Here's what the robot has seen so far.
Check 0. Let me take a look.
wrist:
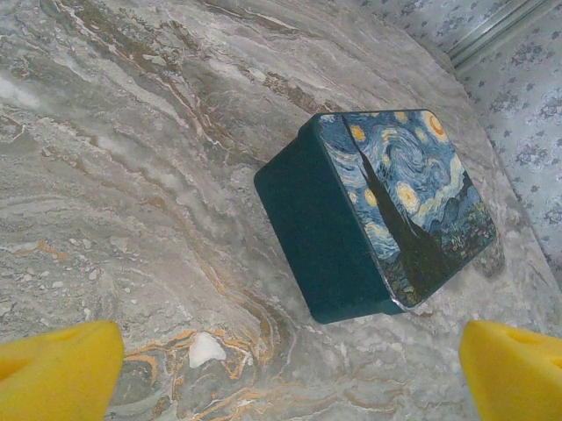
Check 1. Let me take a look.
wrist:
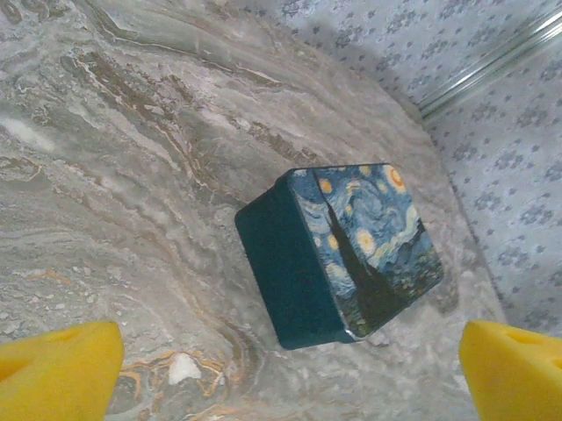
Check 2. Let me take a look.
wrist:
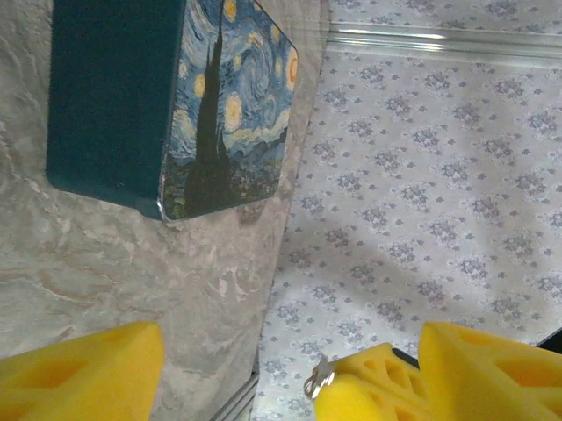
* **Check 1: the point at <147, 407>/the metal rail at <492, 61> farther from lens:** The metal rail at <492, 61>.
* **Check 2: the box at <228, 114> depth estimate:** 20.2 centimeters.
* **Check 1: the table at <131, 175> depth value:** 25.1 centimeters.
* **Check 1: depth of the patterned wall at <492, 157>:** 68.7 centimeters.
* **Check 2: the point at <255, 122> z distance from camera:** 24.1 centimeters.
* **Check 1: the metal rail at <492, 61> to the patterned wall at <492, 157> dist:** 18.9 centimeters.
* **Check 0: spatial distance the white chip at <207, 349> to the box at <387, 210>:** 13.4 centimeters.
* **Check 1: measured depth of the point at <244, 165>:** 33.0 centimeters.
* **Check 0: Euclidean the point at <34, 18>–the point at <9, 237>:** 14.2 centimeters.
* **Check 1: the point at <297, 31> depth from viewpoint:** 52.2 centimeters.
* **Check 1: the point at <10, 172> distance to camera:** 20.2 centimeters.
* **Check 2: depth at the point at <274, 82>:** 25.8 centimeters.
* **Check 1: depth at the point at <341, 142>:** 46.6 centimeters.
